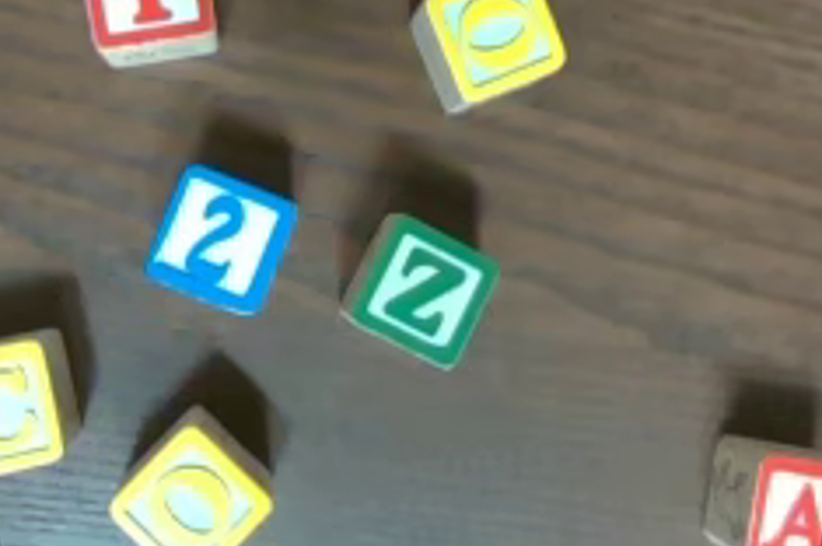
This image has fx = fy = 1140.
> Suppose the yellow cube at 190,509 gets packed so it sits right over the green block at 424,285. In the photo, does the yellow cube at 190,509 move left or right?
right
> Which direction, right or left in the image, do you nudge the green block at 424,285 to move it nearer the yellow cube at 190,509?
left
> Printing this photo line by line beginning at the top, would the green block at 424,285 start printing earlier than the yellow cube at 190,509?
yes
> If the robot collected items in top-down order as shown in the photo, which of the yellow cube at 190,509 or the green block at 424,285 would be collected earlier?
the green block
